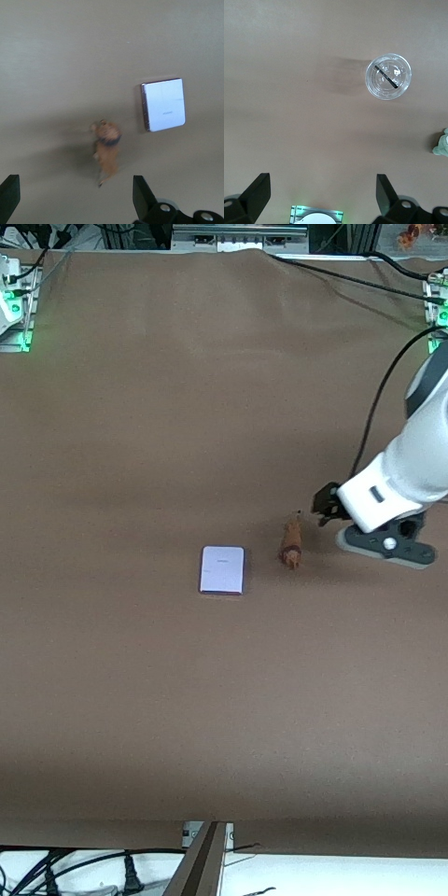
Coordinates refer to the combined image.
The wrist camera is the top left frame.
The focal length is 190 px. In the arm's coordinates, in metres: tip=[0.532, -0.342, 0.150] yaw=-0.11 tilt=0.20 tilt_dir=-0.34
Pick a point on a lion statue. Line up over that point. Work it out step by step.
Lion statue: pixel (107, 150)
Spot straight below the gripper: (64, 132)
Offset right in the image ≈ 0.063 m
Offset up in the image ≈ -0.021 m
Image right, in the arm's axes = (cos(yaw), sin(yaw)) = (cos(-0.11), sin(-0.11)) = (0.994, -0.110)
Image up, in the arm's axes = (-sin(yaw), cos(yaw)) = (0.110, 0.994)
Move = offset right × image right + offset up × image up = 0.063 × (0.994, -0.110) + (-0.021) × (0.110, 0.994) = (0.060, -0.028) m
Target = tip + move = (0.532, -0.342) + (0.060, -0.028) = (0.592, -0.370) m
Length of the move = √(0.060² + (-0.028)²) = 0.066 m
Lined up to begin with (within 0.02 m)? 0.066 ≥ 0.02, so no
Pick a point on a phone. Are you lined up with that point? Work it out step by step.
Phone: pixel (163, 105)
Spot straight below the gripper: (64, 132)
Offset right in the image ≈ 0.171 m
Offset up in the image ≈ 0.039 m
Image right, in the arm's axes = (cos(yaw), sin(yaw)) = (cos(-0.11), sin(-0.11)) = (0.994, -0.110)
Image up, in the arm's axes = (-sin(yaw), cos(yaw)) = (0.110, 0.994)
Move = offset right × image right + offset up × image up = 0.171 × (0.994, -0.110) + 0.039 × (0.110, 0.994) = (0.174, 0.020) m
Target = tip + move = (0.532, -0.342) + (0.174, 0.020) = (0.706, -0.322) m
Length of the move = √(0.174² + 0.020²) = 0.175 m
Lined up (within 0.02 m)? 0.175 ≥ 0.02, so no
